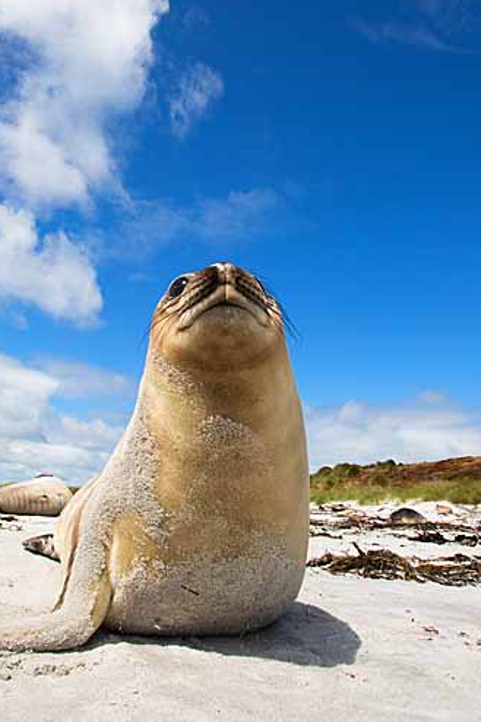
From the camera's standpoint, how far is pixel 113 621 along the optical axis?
3.43 meters

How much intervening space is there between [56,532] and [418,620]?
12.2ft

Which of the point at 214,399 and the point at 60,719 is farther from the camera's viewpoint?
the point at 214,399

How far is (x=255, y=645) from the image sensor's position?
3502 mm

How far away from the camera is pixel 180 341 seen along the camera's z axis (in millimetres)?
3261

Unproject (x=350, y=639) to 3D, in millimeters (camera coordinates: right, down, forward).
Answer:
(606, 1563, 3815)

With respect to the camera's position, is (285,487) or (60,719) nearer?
(60,719)

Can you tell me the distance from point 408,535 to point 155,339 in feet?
29.0

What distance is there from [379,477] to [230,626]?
2504 centimetres

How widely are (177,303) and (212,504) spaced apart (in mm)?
1062

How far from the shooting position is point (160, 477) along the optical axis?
343 centimetres

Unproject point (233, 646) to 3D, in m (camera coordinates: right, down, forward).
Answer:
(-0.05, 1.47, 3.45)

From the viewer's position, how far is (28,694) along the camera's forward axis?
2.54 m

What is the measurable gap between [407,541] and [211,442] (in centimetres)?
771

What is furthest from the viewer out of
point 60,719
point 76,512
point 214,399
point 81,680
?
point 76,512

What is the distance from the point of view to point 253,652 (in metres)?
3.37

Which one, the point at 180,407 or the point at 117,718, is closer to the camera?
the point at 117,718

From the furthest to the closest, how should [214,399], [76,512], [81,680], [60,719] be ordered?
[76,512]
[214,399]
[81,680]
[60,719]

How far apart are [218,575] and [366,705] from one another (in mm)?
921

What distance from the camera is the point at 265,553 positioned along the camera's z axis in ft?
11.4

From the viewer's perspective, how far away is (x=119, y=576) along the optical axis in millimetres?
3407

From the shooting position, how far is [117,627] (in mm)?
3440

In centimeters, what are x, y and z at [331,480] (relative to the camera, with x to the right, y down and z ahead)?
(416, 552, 3080)
